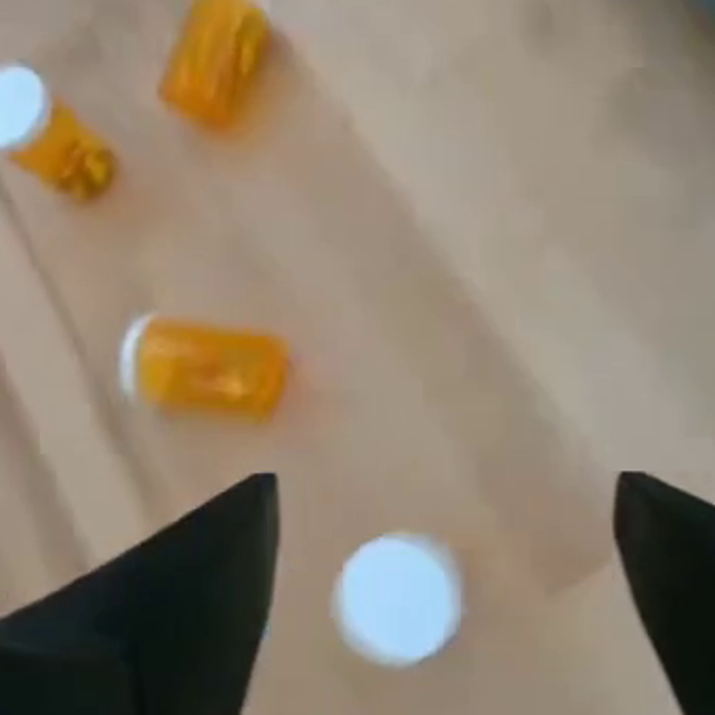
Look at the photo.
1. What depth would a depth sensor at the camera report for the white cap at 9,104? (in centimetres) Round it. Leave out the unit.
33
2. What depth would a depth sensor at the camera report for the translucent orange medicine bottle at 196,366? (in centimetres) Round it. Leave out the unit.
32
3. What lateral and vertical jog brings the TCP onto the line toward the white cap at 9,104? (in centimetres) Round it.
left by 19, up by 7
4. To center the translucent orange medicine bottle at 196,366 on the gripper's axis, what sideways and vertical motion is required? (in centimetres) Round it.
left by 10, down by 5
